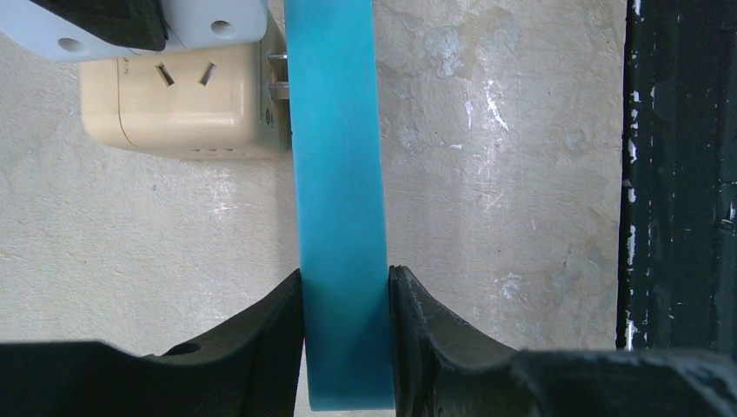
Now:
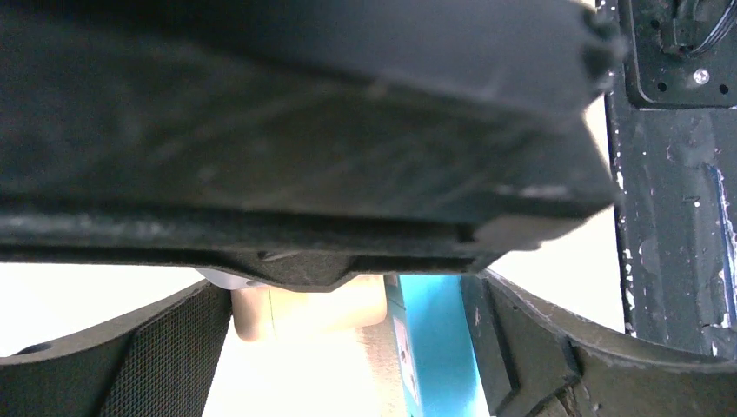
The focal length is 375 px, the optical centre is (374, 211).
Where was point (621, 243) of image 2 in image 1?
[629, 84]
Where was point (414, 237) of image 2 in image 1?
moved
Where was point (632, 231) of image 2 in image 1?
[645, 69]
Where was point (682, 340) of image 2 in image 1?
[692, 200]
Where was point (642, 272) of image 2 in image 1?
[652, 119]
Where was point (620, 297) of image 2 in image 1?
[621, 149]
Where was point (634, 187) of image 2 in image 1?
[656, 13]
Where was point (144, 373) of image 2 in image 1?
on the gripper
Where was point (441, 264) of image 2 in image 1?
moved
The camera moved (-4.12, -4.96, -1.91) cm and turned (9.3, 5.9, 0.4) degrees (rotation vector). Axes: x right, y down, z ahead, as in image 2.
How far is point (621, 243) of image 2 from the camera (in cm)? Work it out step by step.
Match in image 1: (629, 84)
Lens distortion: small
Without the rotation = (629, 84) rotated by (-9.3, -5.9, -0.4) degrees = (567, 153)
Shift in y = 153 - 243 = -90 px
Pixels from centre = 153 - 211 = -58 px
Depth = (focal length × move down - pixels from centre × move ahead) / shift = (375 × (-4.96) - (-58) × (-1.91)) / (-90) = (-1860 - 110.78) / (-90) = -1970.78 / (-90) = 21.9 cm
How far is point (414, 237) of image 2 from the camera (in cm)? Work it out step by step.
Match in image 1: it moved, so can't triangulate
Depth ≈ 3.9 cm
